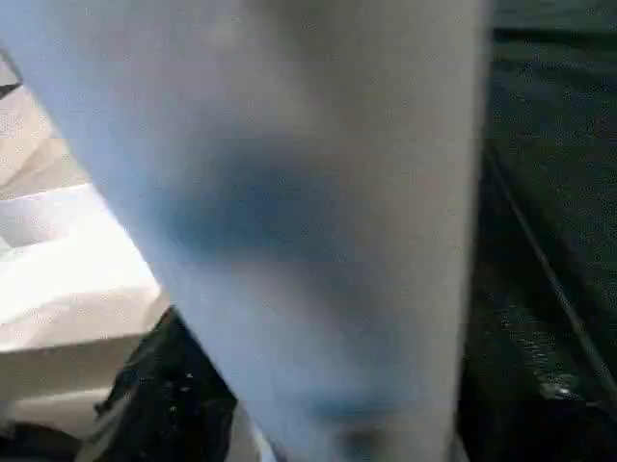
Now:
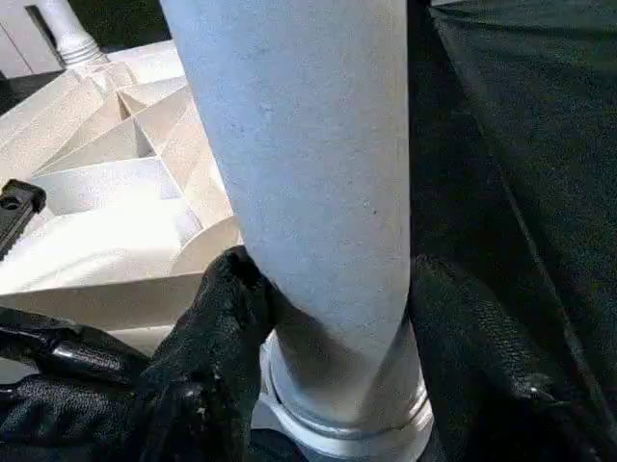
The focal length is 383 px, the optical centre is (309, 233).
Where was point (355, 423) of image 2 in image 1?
out of view
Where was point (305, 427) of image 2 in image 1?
out of view
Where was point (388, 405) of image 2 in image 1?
out of view
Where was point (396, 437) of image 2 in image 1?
out of view
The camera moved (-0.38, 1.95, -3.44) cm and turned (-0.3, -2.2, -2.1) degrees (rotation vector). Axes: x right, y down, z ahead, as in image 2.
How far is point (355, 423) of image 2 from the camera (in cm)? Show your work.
Same point in image 1: out of view, so can't triangulate
Depth ≈ 11.3 cm
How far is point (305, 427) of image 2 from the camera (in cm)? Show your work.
Same point in image 1: out of view, so can't triangulate
Depth ≈ 12.1 cm
